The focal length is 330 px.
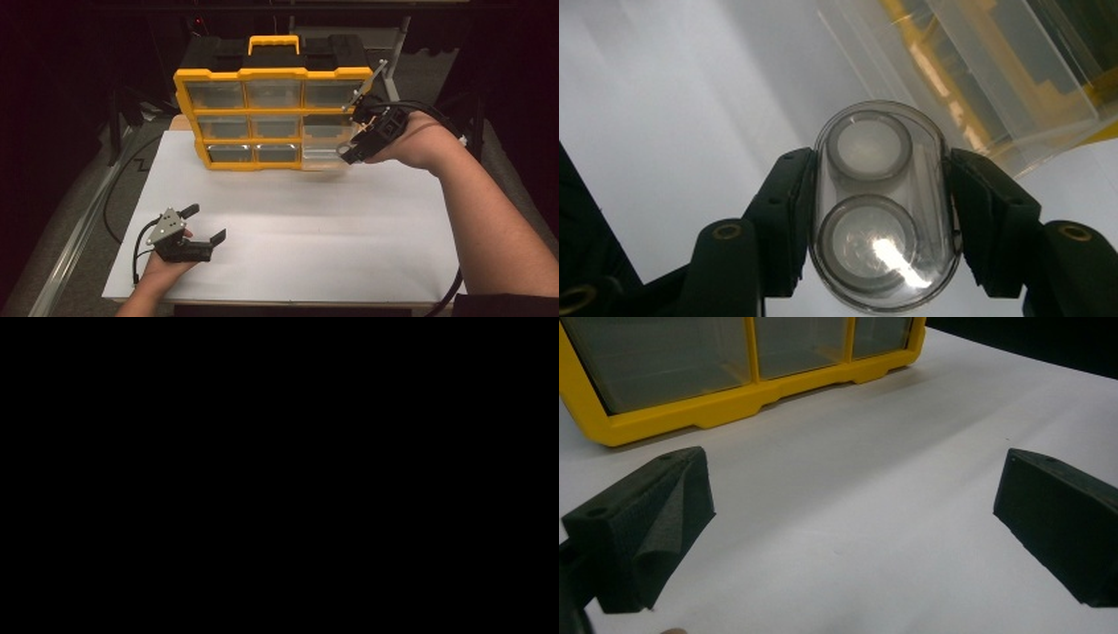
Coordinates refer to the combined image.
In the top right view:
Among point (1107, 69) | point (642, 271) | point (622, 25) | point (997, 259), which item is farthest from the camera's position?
point (622, 25)

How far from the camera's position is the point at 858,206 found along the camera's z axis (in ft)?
0.25

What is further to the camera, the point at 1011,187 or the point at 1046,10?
the point at 1046,10

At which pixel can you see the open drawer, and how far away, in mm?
(990, 68), 233 mm

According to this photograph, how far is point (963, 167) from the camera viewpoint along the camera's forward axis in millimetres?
84

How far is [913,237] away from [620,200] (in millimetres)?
336

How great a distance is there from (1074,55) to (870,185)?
0.23 meters

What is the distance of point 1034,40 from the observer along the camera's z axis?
197 mm

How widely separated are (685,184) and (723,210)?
45mm

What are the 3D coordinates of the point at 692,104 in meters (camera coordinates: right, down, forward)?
(-0.143, -0.053, 0.336)

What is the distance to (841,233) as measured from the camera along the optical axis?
0.244 ft

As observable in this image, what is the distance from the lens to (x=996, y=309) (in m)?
0.32

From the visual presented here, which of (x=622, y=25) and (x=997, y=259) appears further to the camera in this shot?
(x=622, y=25)

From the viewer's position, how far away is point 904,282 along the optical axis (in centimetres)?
7.0

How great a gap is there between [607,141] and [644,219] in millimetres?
84

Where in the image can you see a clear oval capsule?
[882, 206]

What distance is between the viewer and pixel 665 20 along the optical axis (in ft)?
1.14

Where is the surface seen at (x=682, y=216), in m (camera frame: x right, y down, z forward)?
(-0.149, 0.056, 0.322)

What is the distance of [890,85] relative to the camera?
341 millimetres
